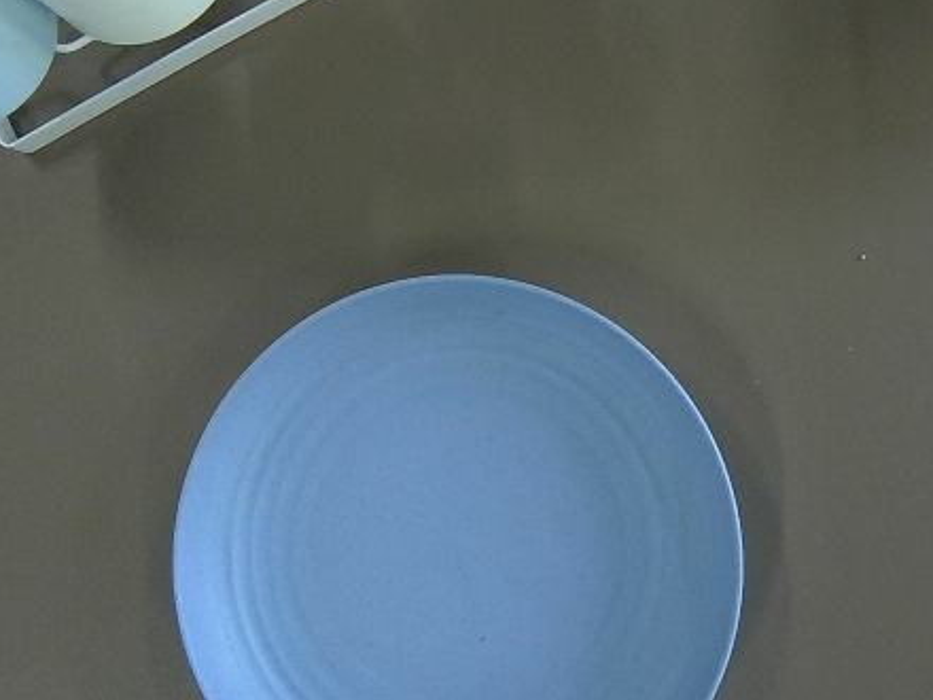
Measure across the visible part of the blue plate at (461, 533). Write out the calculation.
Physical span: about 22.3 cm
Edge pixels: (177, 539), (738, 539)
Span in the image = 738 - 177 = 561 px
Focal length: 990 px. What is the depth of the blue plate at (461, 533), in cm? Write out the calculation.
Depth = focal length * physical span / span in the image = 990 * 22.3 / 561 = 39.4 cm
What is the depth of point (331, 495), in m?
0.413
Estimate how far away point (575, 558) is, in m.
0.406
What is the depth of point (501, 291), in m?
0.396
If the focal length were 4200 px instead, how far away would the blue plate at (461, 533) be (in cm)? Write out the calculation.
Depth = focal length * physical span / span in the image = 4200 * 22.3 / 561 = 167.0 cm
